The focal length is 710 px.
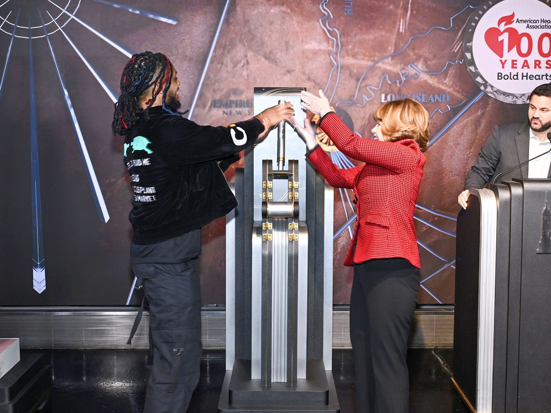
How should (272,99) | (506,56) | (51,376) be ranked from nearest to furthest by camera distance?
(272,99) < (51,376) < (506,56)

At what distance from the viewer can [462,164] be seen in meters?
5.07

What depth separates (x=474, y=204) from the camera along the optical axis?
372cm

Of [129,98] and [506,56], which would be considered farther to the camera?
[506,56]

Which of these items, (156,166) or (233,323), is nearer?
(156,166)

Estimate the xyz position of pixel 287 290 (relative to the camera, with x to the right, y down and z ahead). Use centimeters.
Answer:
(6, 40, 333)

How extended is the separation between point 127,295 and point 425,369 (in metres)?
2.14

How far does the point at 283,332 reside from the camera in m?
3.35

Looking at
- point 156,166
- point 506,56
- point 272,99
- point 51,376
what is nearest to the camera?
point 156,166

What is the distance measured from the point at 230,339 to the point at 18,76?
8.35 ft

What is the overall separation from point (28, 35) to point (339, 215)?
252 centimetres

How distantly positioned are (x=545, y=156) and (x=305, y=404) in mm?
1908

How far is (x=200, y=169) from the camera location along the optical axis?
2.93 m

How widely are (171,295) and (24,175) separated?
257 cm

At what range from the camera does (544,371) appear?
3594 millimetres

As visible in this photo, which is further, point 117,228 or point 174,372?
point 117,228

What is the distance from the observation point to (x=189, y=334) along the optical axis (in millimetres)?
2903

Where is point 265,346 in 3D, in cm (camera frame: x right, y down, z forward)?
(-5, 67, 336)

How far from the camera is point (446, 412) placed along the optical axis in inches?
152

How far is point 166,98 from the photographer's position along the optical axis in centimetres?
290

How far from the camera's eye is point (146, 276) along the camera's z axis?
9.47 feet

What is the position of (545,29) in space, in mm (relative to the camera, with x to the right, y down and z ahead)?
(1875, -1224, 4983)

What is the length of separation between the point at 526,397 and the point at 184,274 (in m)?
1.92
